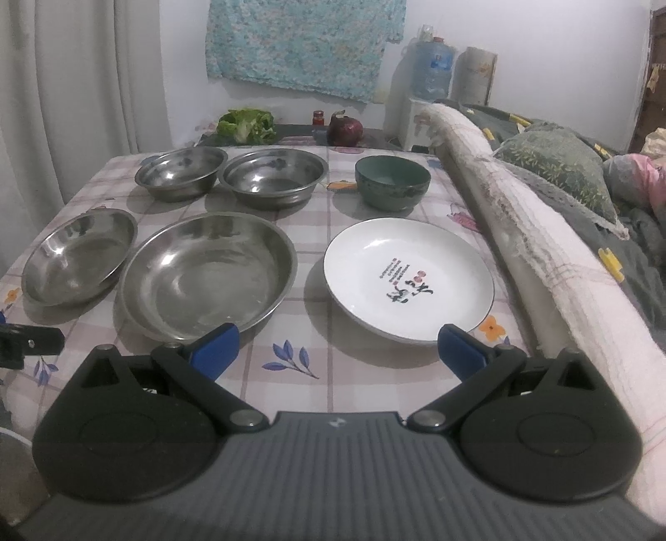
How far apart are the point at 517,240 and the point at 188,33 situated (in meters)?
2.149

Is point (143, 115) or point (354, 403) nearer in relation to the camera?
point (354, 403)

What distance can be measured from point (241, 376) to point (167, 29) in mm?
1949

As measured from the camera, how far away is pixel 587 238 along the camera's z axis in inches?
14.50

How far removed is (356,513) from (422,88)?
6.860 feet

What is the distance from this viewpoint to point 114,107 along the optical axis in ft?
4.311

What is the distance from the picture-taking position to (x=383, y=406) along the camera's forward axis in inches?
9.09

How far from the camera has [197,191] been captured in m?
0.453

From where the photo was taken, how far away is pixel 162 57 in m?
1.307

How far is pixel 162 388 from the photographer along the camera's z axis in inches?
2.94

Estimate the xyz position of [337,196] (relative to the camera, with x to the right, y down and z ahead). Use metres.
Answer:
(-0.001, -0.089, 0.486)

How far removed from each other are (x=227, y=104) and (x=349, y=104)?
0.899 metres

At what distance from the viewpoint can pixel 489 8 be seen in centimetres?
143.5

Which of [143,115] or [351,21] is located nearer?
[143,115]

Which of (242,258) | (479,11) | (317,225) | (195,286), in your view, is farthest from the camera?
(479,11)

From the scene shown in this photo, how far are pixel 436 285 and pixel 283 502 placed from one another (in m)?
0.321

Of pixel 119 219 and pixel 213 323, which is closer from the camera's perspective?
pixel 213 323

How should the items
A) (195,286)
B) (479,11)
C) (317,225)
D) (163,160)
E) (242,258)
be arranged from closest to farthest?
(195,286), (242,258), (317,225), (163,160), (479,11)

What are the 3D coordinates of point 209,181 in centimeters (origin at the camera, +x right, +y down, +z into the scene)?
(-20.4, -11.3, 45.6)

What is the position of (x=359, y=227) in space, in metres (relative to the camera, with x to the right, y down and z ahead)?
(0.026, -0.031, 0.370)

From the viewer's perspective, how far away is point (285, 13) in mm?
1606

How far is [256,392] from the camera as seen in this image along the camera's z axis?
0.772ft

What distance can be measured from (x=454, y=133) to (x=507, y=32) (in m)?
1.788
